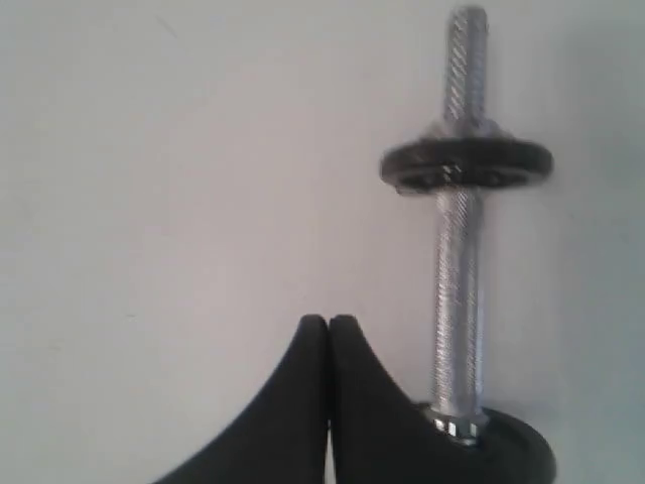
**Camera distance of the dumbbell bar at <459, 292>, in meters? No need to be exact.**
0.28 meters

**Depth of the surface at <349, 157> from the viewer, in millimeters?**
351 millimeters

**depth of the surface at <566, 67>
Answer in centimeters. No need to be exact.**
35 centimeters

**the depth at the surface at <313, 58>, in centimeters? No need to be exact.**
38 centimeters

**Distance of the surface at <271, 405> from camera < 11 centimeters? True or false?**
true

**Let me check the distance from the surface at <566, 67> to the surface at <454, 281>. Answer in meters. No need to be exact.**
0.18 meters

